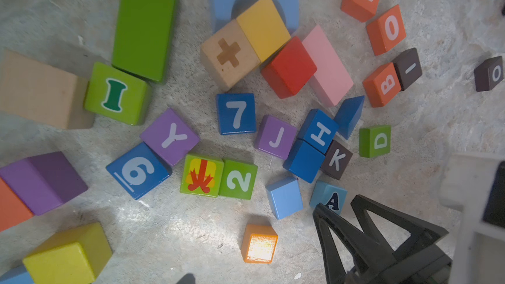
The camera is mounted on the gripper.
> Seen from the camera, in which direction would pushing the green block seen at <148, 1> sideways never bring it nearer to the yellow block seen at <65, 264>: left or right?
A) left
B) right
B) right
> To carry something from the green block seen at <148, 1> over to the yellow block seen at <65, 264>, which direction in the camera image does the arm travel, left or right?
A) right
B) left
B) left
